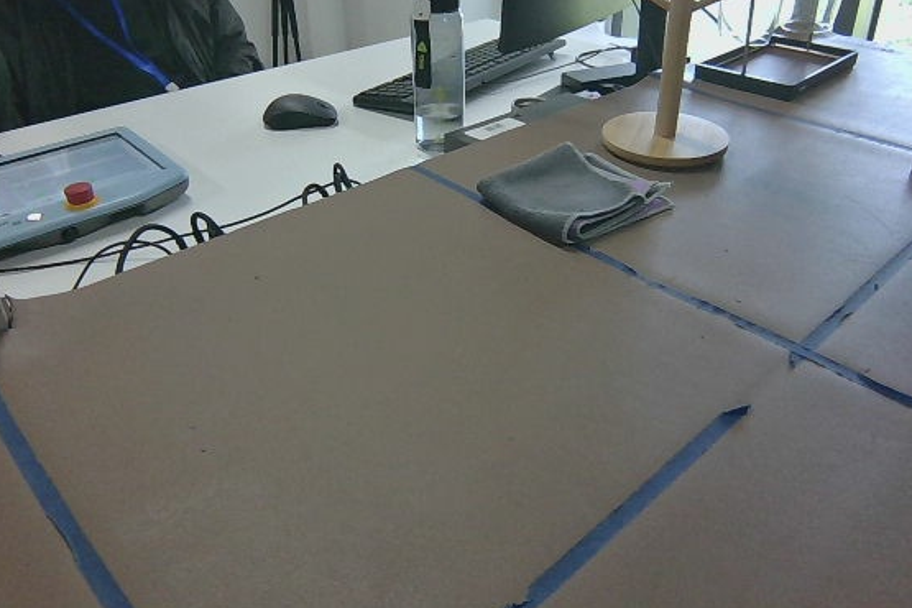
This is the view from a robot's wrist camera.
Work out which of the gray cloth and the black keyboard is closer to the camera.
the gray cloth
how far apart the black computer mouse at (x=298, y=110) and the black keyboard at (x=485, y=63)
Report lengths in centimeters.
33.6cm
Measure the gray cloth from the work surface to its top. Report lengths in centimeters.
2.1cm
